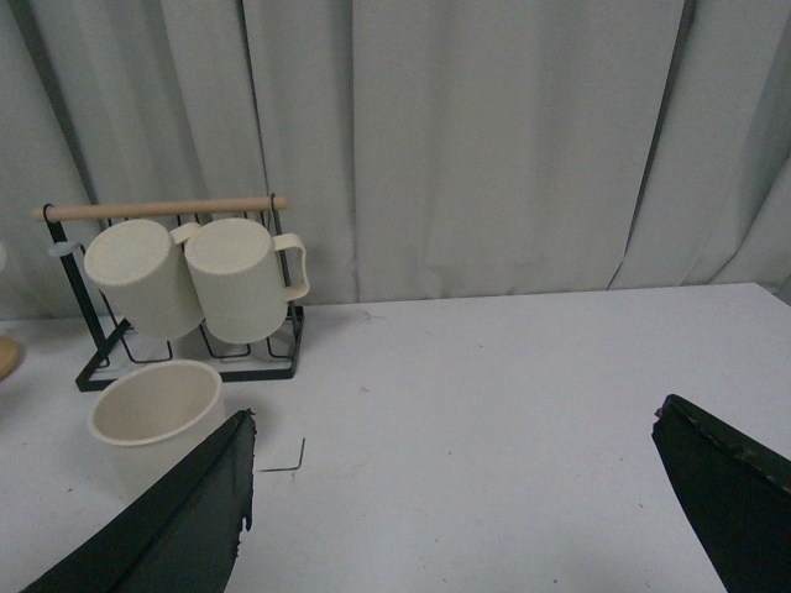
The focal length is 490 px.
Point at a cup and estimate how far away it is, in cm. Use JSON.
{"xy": [157, 413], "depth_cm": 41.6}
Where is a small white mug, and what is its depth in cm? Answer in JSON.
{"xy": [136, 262], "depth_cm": 42.4}
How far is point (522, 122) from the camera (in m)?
0.523
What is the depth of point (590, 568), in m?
0.341
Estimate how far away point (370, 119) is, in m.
0.503
